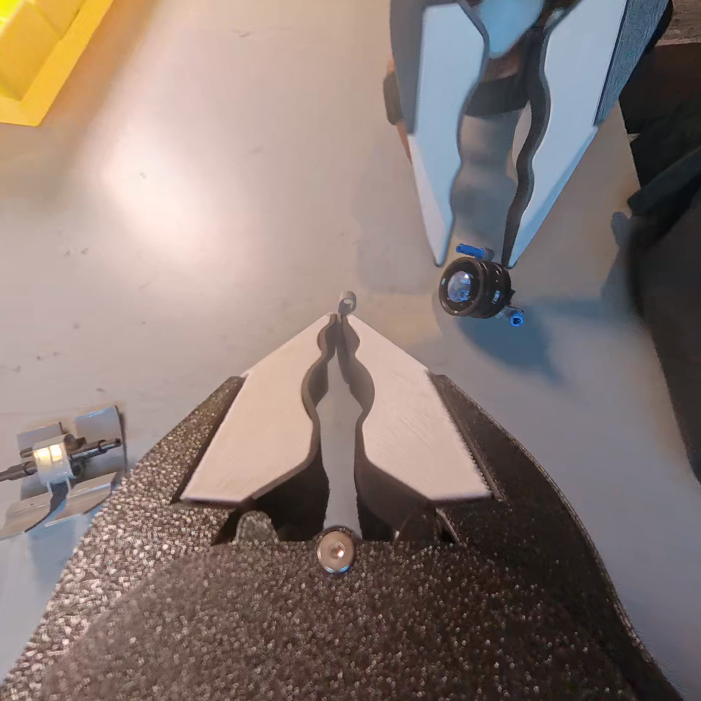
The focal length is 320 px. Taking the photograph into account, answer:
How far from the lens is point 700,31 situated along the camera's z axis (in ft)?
3.930

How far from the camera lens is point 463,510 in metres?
0.063

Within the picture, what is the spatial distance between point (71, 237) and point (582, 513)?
34.4 cm

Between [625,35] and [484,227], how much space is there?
93 millimetres

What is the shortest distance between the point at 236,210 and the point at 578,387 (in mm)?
233

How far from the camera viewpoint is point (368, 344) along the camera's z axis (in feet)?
0.367

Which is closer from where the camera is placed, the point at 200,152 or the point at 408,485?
the point at 408,485

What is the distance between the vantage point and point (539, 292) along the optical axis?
0.615 feet

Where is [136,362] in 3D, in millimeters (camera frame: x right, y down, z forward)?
(-126, 7, 187)

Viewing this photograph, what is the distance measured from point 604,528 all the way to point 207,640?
0.599 ft

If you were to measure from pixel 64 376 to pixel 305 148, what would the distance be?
21.4cm

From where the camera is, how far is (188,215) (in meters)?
0.215

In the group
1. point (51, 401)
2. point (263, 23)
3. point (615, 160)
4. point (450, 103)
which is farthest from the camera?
point (263, 23)

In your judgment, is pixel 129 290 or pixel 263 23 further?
pixel 263 23

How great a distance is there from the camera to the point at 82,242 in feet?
0.697

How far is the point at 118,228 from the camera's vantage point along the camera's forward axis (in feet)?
0.703

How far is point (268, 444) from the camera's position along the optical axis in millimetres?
75

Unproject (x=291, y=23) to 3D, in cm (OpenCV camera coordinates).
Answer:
(-4.9, -27.2, 26.3)

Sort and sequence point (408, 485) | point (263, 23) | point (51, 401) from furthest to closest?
point (263, 23) > point (51, 401) > point (408, 485)

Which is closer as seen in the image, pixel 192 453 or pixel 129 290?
pixel 192 453

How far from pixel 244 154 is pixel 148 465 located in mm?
232

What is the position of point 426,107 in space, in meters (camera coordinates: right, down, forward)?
(0.033, -0.106, 0.138)

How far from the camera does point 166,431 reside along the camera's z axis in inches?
6.88
